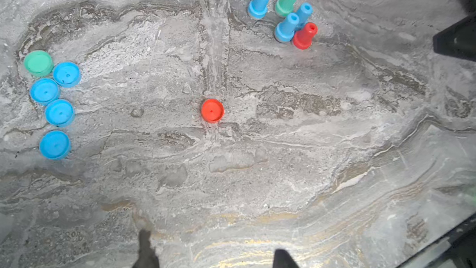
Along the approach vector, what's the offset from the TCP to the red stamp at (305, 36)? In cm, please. Around 29.1 cm
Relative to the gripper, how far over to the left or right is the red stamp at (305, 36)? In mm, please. 118 mm right
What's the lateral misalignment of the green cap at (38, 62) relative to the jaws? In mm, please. 188 mm left
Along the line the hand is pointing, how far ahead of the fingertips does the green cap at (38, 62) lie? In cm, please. Around 21.1 cm
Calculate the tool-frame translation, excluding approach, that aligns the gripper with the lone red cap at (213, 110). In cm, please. 0.3 cm left, then 4.5 cm down
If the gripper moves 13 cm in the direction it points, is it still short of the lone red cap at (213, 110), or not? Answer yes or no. Yes
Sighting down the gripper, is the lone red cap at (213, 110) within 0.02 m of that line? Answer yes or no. No
